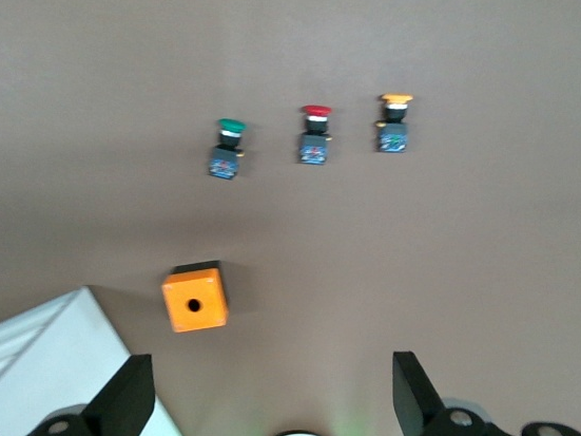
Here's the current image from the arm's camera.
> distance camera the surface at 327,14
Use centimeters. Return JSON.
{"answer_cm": 52.9}
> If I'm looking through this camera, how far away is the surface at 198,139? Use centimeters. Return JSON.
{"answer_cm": 57.6}
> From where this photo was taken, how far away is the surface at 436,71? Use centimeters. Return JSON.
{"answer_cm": 55.3}
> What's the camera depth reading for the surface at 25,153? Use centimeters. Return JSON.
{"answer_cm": 57.5}
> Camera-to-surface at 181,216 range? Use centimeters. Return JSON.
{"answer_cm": 60.9}
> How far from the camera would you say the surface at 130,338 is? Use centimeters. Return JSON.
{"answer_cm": 66.6}
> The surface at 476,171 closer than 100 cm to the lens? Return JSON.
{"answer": true}
